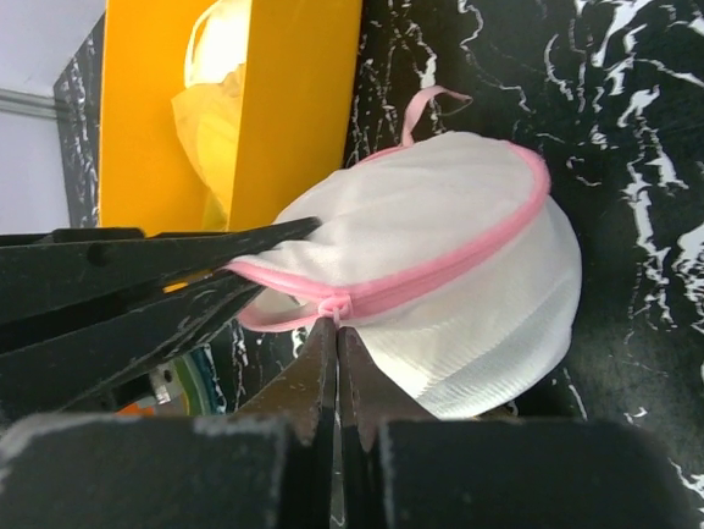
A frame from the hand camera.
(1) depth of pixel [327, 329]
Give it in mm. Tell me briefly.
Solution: The distance between the lens and pixel [327, 329] is 133 millimetres.
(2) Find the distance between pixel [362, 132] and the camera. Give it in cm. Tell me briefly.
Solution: The range from the camera to pixel [362, 132] is 38.1 centimetres.
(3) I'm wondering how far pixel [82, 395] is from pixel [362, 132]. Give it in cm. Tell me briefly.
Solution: Between pixel [362, 132] and pixel [82, 395], the distance is 29.7 centimetres.
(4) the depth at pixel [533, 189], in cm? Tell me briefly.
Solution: Pixel [533, 189] has a depth from the camera of 17.8 centimetres.
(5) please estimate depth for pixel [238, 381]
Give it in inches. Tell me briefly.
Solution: In this image, the depth of pixel [238, 381] is roughly 19.9 inches.
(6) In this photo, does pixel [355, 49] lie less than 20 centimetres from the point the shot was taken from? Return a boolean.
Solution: false
